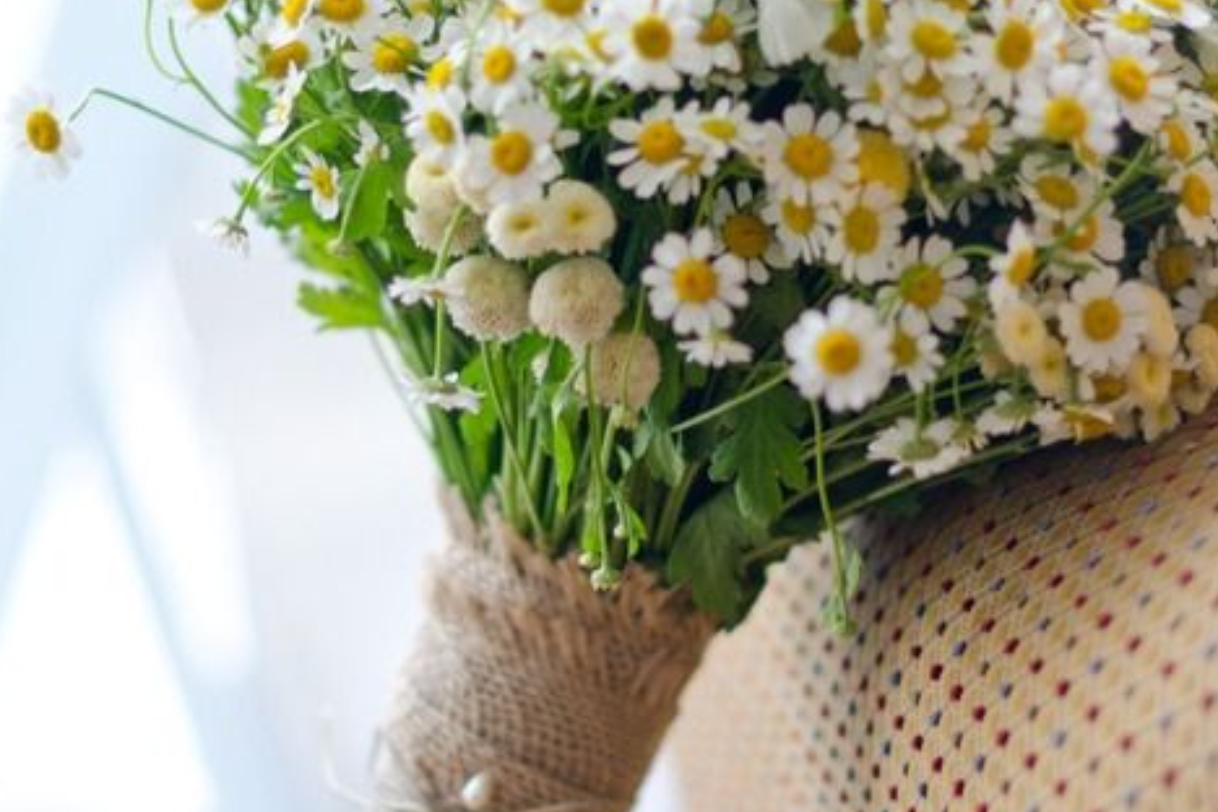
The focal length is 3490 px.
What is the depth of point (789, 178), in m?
0.663
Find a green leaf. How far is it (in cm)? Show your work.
Pixel: (763, 456)
Edges: (753, 527), (774, 389)
Span in the image = √((774 - 753)² + (527 - 389)²) = 140 px
True span ≈ 2.8 cm
Distance = focal length · true span / span in the image = 3490 · 2.8 / 140 = 69.8 cm
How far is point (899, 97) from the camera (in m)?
0.657
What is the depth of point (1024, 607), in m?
0.706
